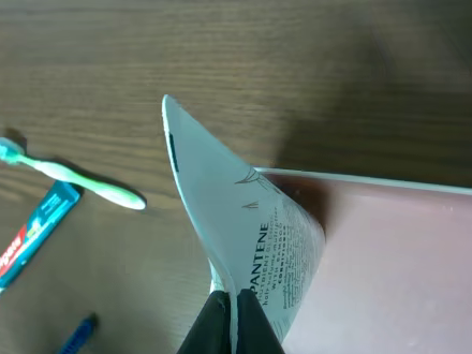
- forward gap from fingertips along the approach axis to the toothbrush seen at column 2, row 148: 10.0 in.
- the toothbrush seen at column 2, row 148 horizontal offset from tool tip: Left: 8.9 in.
